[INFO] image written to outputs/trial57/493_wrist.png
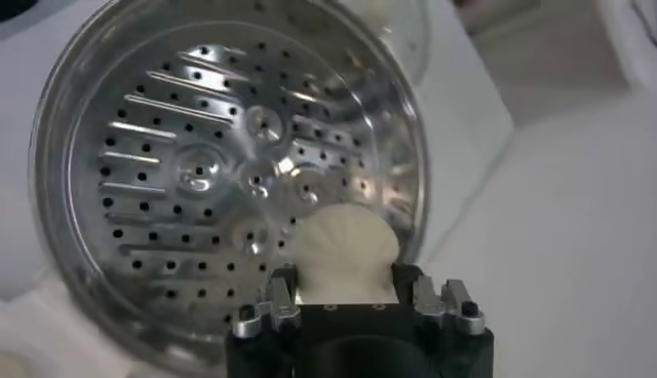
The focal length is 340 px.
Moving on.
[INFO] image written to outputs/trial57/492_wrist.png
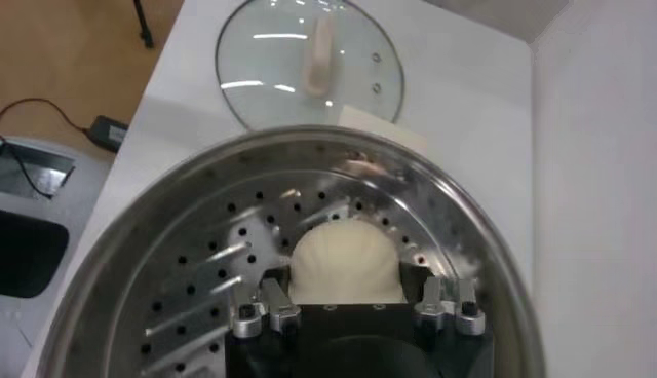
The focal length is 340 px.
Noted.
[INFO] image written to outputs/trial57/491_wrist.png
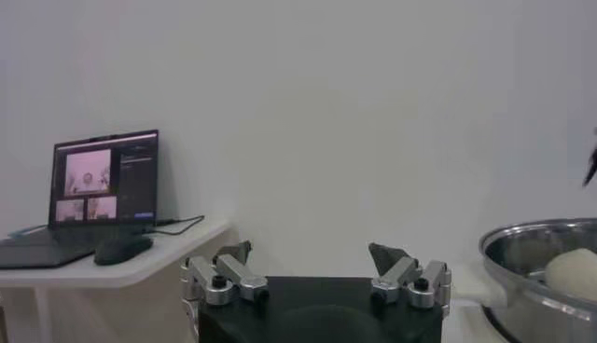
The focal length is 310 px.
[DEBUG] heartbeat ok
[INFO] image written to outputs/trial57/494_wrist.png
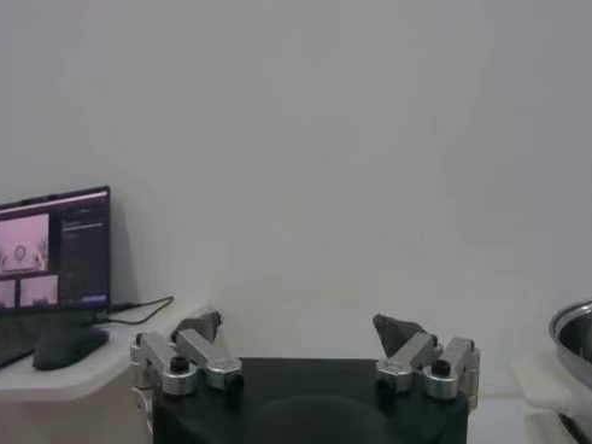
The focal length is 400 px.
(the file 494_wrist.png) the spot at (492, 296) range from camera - 0.656 m
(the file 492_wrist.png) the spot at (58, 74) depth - 1.150 m
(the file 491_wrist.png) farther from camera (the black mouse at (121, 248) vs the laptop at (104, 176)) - the laptop
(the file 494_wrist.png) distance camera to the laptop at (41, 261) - 0.804 m
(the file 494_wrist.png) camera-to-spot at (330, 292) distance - 0.718 m
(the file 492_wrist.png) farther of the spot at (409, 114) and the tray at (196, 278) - the spot at (409, 114)
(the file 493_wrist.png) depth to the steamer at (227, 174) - 0.300 m
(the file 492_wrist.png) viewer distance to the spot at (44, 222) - 0.783 m
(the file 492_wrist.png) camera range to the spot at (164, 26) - 1.285 m
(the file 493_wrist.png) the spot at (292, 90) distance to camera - 0.335 m
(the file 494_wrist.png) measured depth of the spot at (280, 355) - 0.740 m
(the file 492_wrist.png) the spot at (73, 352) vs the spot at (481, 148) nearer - the spot at (73, 352)
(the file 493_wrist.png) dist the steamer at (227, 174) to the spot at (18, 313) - 0.162 m
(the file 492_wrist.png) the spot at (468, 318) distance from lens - 0.148 m
